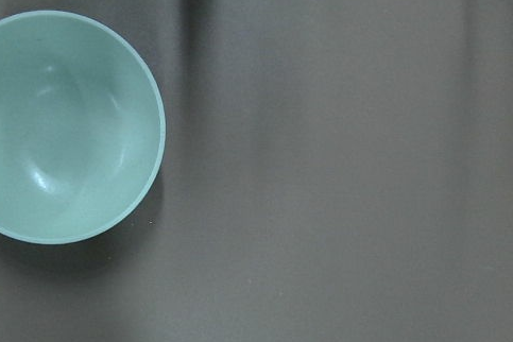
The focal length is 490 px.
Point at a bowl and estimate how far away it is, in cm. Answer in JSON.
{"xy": [49, 129], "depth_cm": 34.0}
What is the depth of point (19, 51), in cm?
31.1
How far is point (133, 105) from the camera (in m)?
0.322
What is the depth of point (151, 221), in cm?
34.8
